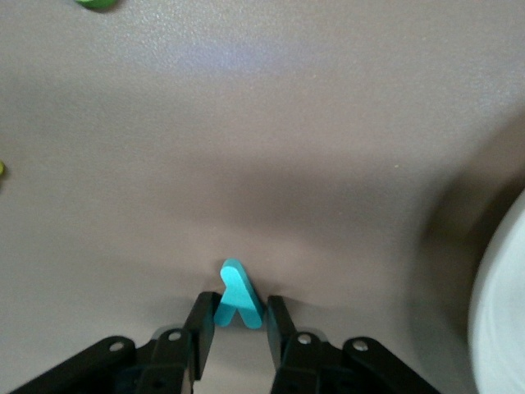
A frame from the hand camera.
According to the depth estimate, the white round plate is 134mm from the camera.
